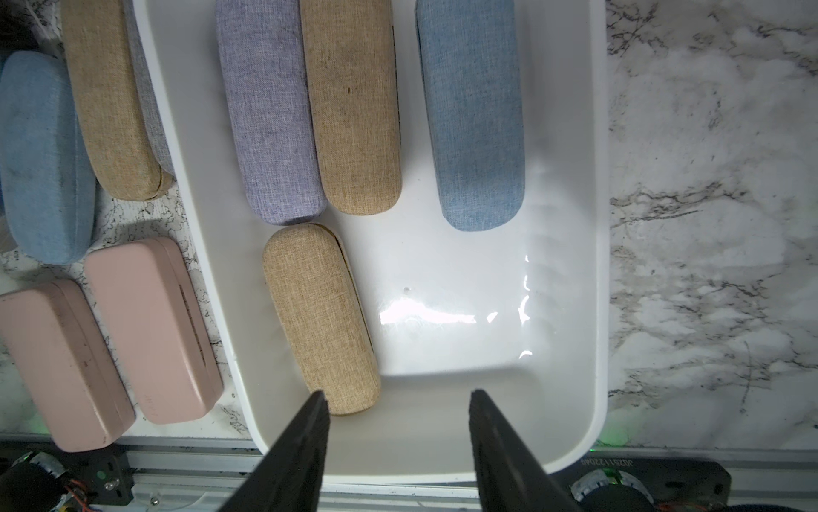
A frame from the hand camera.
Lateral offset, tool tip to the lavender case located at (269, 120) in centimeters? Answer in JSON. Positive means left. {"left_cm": 9.2}
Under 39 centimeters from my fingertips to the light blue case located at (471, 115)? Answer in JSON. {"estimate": true}
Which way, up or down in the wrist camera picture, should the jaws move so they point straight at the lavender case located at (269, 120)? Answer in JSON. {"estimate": "up"}
